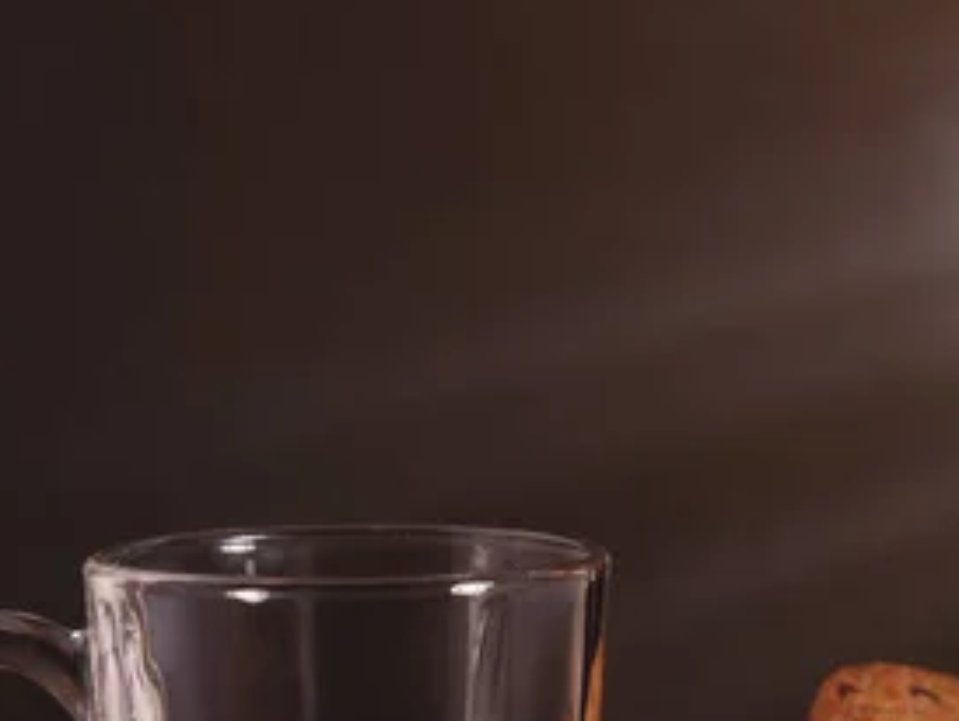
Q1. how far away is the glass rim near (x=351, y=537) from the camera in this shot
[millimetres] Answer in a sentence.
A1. From where the picture was taken, the glass rim near (x=351, y=537) is about 713 millimetres away.

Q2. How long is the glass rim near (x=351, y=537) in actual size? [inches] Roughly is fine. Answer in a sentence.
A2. The real-world length of the glass rim near (x=351, y=537) comes to approximately 3 inches.

